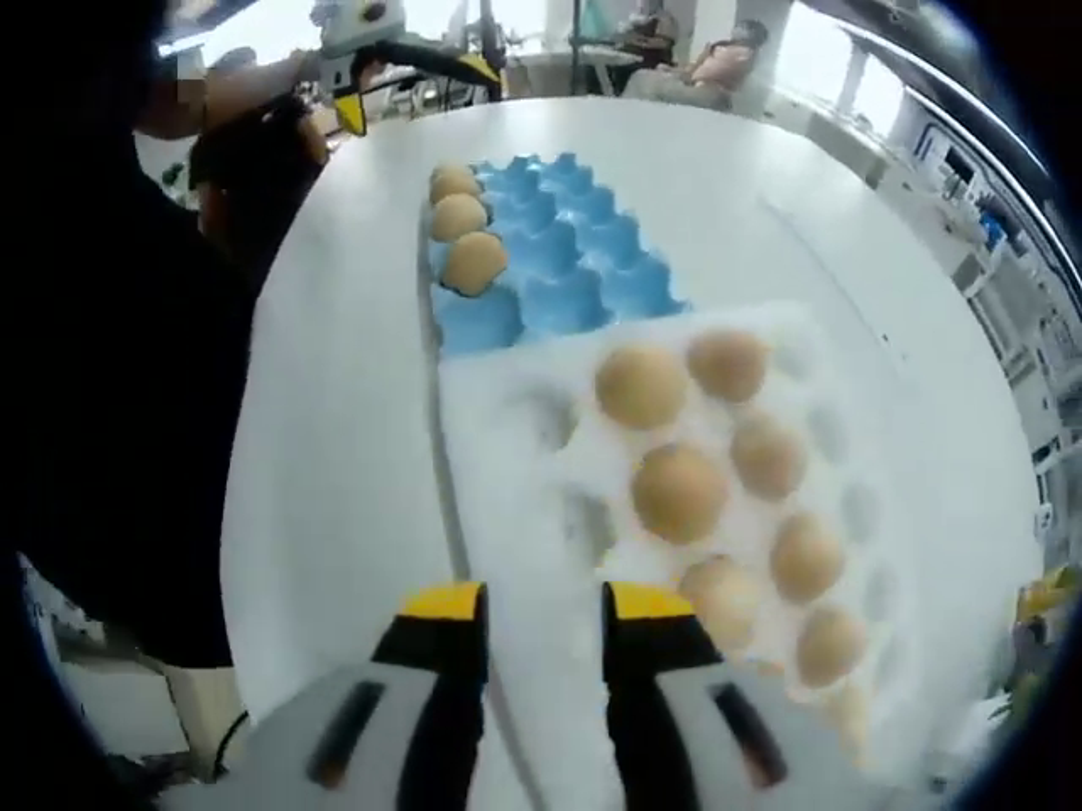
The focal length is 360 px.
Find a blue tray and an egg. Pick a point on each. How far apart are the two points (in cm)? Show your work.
Blue tray: pixel (580, 274), depth ≈ 19.7 cm
Egg: pixel (639, 384), depth ≈ 15.0 cm
Difference in the image plane ≈ 7.2 cm
Depth difference = 19.7 − 15.0 = 4.7 cm
Distance = √(difference in the image plane² + depth difference²) = √(7.2² + 4.7²) = 8.6 cm
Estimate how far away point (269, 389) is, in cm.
20.7
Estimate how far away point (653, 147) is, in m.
0.362
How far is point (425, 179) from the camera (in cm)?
32.4
